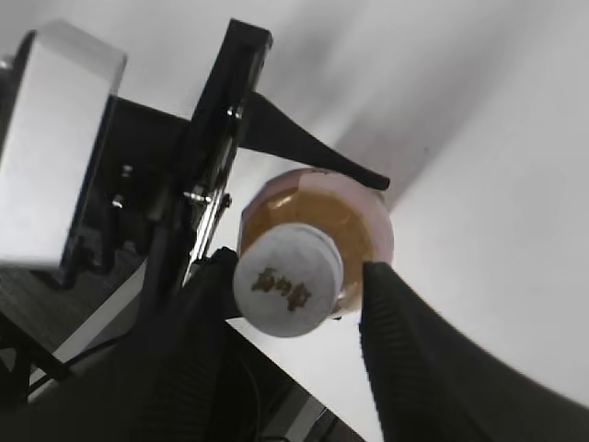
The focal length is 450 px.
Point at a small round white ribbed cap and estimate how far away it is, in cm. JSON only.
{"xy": [289, 275], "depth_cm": 11.9}
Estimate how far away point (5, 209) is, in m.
0.114
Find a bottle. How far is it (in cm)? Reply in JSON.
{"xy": [344, 223], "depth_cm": 15.3}
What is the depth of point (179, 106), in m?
0.354
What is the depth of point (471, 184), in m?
0.315
